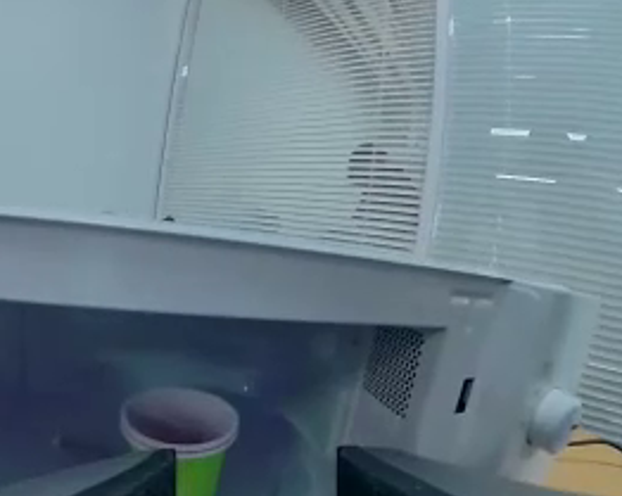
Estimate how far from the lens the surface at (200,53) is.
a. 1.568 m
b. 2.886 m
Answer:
a
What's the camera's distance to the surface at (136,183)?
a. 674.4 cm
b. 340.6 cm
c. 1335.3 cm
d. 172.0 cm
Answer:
d
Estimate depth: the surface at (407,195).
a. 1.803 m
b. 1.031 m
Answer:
b
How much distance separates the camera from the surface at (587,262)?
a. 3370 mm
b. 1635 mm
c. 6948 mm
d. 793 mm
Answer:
d
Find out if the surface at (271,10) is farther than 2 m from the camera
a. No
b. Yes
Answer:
a
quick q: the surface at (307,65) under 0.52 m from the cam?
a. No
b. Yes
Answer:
a
